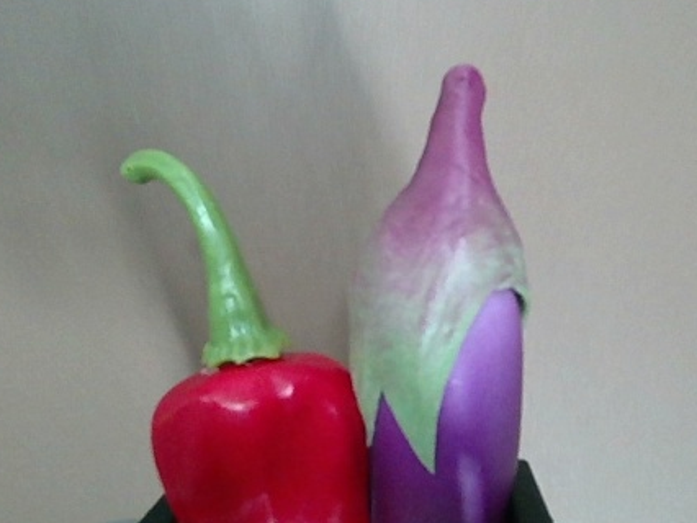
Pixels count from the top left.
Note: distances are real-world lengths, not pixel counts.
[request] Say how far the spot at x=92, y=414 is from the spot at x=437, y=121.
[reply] 0.164 m
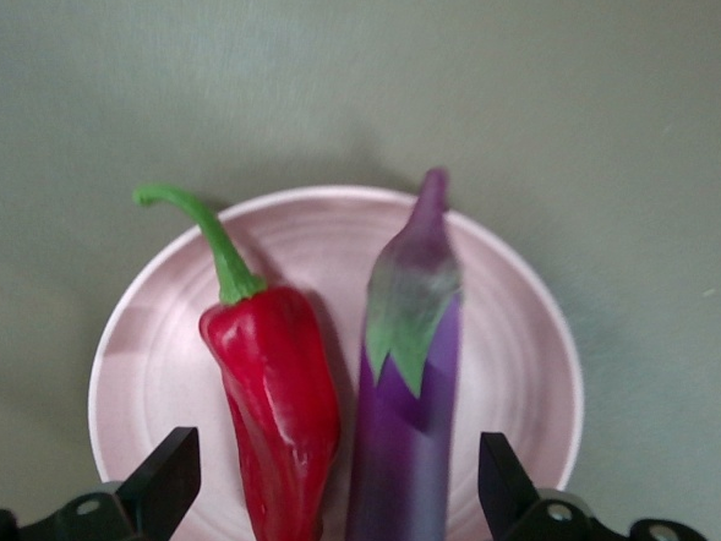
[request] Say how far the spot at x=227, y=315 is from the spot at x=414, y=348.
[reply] 0.066 m
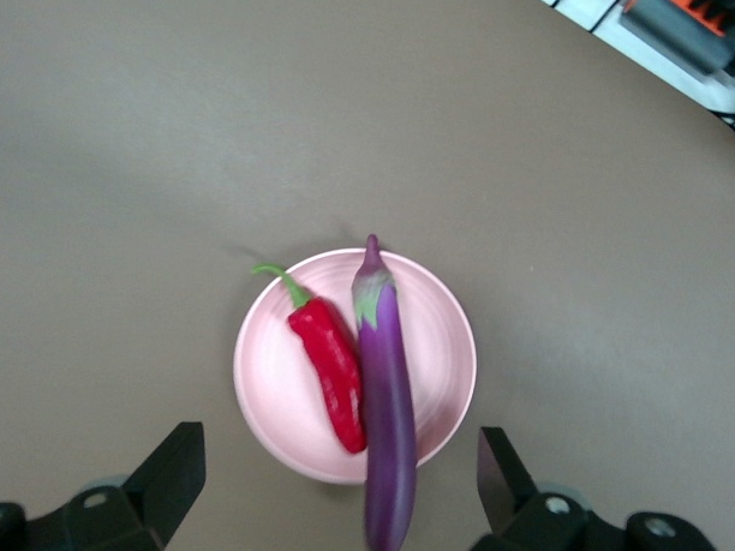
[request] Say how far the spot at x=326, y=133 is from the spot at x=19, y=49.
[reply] 0.252 m
